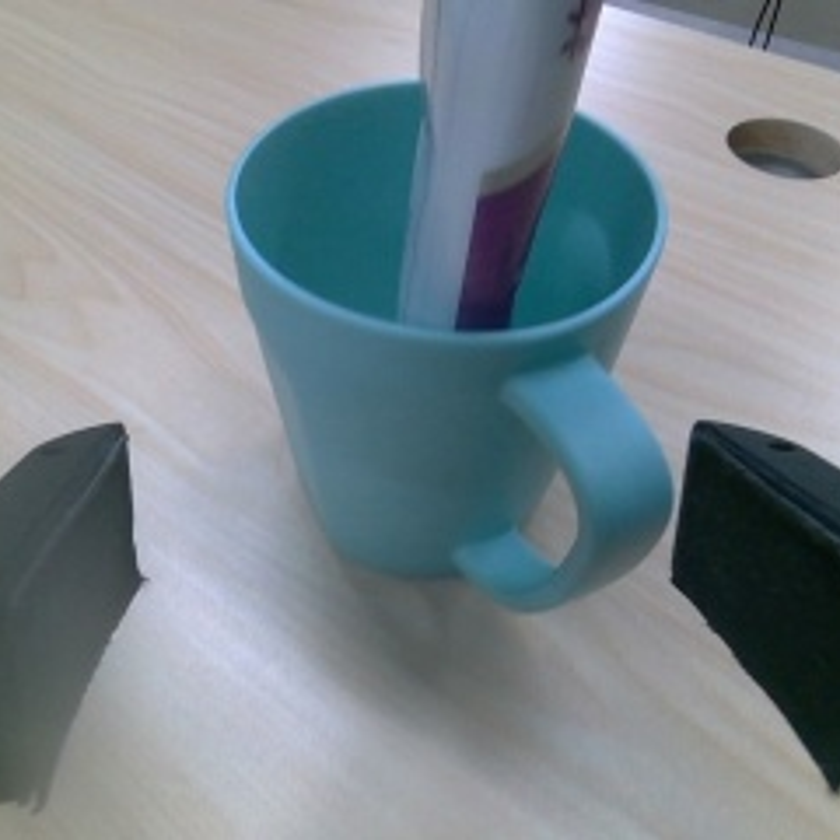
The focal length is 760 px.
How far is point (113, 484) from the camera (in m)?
0.088
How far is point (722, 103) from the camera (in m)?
0.359
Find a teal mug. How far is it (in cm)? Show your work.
Location: (439, 418)
Opposite edges: (265, 349), (622, 344)
Apparent span = √((622 - 265)² + (349 - 344)²) = 357 px
Physical span ≈ 6.8 cm
Distance = focal length · physical span / apparent span = 760 · 6.8 / 357 = 14.5 cm
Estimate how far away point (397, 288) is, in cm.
21.0
